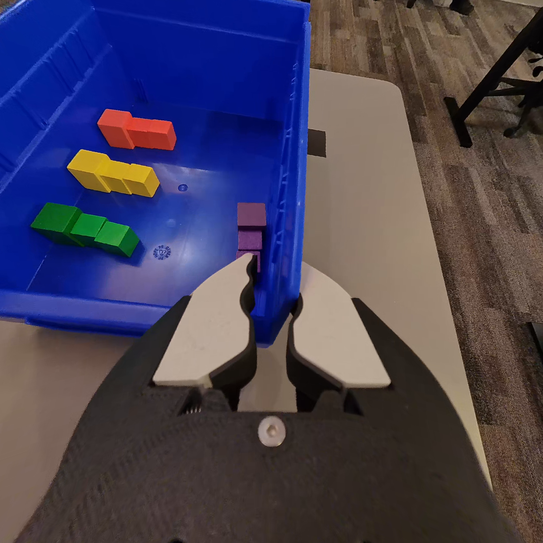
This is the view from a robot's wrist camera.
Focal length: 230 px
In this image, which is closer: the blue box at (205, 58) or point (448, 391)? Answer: Point (448, 391).
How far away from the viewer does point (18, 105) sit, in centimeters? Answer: It's roughly 16.6 centimeters from the lens.
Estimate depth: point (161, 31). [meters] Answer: 0.227 meters, roughly.
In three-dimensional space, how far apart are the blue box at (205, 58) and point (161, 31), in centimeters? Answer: Estimated: 4.5 centimeters.
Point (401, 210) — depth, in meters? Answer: Roughly 0.254 meters.
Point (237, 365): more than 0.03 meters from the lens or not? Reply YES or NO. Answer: YES
